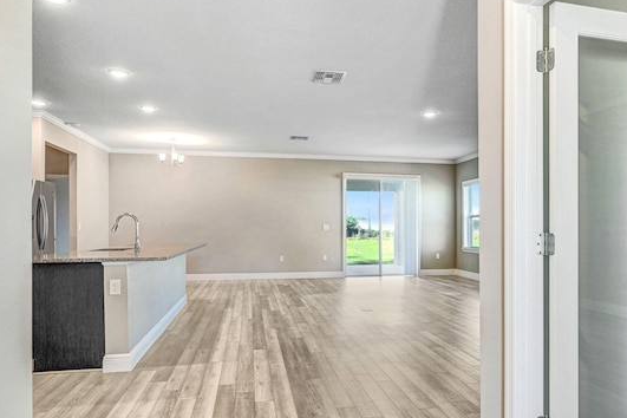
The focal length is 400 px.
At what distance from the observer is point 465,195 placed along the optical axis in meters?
8.83

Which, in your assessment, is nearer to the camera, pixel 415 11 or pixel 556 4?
pixel 556 4

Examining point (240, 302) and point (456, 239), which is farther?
point (456, 239)

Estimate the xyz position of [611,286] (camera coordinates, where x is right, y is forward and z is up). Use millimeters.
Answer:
(1300, 1666, -337)

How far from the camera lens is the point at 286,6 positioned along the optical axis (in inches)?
110

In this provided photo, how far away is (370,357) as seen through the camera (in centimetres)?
340

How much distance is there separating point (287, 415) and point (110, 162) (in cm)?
740

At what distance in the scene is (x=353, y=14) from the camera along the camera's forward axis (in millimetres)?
2897

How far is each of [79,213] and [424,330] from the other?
580cm

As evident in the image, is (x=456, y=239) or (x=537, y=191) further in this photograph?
(x=456, y=239)

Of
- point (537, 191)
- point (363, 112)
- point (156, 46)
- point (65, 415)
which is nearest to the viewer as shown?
point (537, 191)

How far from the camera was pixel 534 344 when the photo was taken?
154cm

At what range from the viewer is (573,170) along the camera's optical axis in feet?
5.22

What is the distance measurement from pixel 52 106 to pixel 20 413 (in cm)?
482

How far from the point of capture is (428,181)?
360 inches

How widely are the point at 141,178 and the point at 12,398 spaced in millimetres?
7294

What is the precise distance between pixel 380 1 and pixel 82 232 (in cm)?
625

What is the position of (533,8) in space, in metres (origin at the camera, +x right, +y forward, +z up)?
(0.88, 1.57, 0.80)

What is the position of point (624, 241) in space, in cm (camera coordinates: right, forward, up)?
(137, 169, -14)

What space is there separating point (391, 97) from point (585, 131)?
330 centimetres

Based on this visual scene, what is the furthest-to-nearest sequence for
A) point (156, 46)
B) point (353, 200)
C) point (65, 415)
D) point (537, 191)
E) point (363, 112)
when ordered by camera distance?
1. point (353, 200)
2. point (363, 112)
3. point (156, 46)
4. point (65, 415)
5. point (537, 191)

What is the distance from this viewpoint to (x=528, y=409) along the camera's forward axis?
4.98 ft

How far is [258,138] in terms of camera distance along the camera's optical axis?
23.4 feet
